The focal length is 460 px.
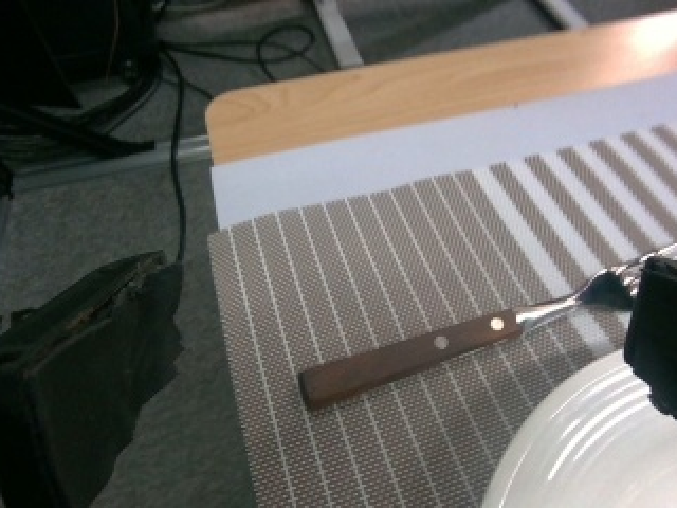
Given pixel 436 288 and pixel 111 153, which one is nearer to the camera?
pixel 436 288

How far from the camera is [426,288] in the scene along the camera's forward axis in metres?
0.218

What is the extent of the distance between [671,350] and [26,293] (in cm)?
111.1

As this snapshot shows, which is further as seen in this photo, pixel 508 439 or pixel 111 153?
pixel 111 153

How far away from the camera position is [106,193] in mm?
1084

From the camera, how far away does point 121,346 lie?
2.80 inches

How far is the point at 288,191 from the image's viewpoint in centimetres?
25.5

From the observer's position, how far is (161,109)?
1.241 m

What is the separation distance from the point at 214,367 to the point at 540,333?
2.421 feet

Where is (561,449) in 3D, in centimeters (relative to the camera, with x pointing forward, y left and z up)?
(14.8, -7.4, -6.5)

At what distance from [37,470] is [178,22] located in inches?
66.15

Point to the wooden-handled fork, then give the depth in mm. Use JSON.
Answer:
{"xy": [481, 335], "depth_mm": 196}

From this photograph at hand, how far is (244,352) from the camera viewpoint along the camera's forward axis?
8.01 inches

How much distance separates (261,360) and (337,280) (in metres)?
0.052

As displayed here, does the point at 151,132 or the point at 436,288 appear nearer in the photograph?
the point at 436,288

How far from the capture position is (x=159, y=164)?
1.134 metres

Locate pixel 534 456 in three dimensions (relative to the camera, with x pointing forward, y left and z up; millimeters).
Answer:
(145, -63, -65)

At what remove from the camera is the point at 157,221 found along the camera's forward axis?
103.8 cm
